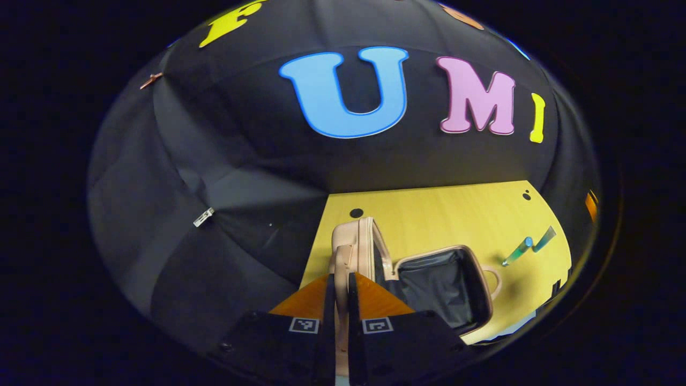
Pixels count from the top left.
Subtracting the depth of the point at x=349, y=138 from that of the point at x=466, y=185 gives 20.8 centimeters.
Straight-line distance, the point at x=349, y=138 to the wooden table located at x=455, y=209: 50.9 centimeters.
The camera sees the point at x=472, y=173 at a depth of 57.8 centimeters.
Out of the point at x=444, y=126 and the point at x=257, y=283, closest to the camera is the point at x=444, y=126.
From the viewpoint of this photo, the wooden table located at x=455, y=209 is 59.4 centimeters away.
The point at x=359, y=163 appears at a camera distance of 58.6 centimeters.
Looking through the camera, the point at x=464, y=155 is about 51.0 centimeters away.
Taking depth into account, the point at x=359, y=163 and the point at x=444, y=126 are 31.9 centimeters apart.
